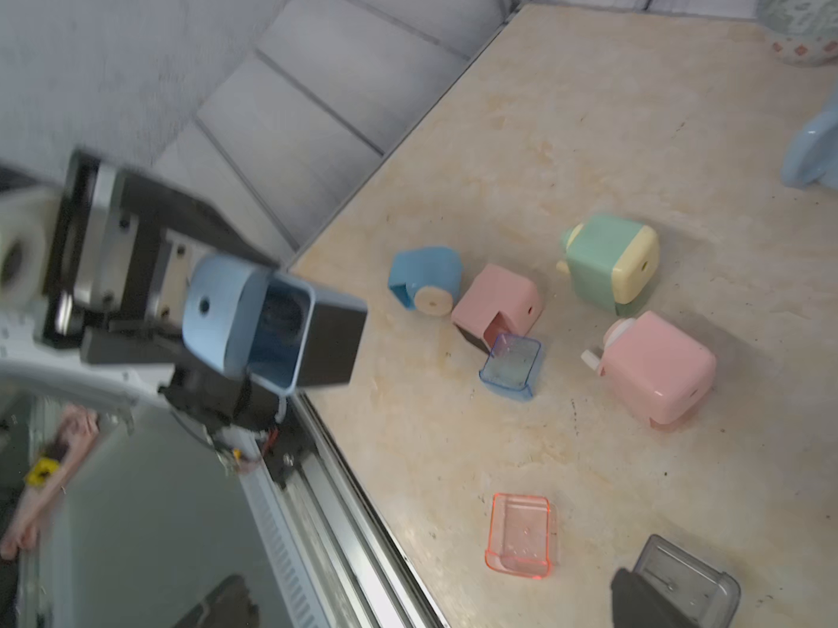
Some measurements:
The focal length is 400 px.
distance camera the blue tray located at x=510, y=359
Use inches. It's about 17.2 inches away.
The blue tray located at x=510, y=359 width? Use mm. Something like 58 millimeters.
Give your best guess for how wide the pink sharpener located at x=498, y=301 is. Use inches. My estimate is 3.1 inches.
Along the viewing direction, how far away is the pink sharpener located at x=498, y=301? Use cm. The camera is 41.3 centimeters from the pink sharpener located at x=498, y=301.
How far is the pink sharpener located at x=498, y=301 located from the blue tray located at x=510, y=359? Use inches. Roughly 2.5 inches in a straight line.
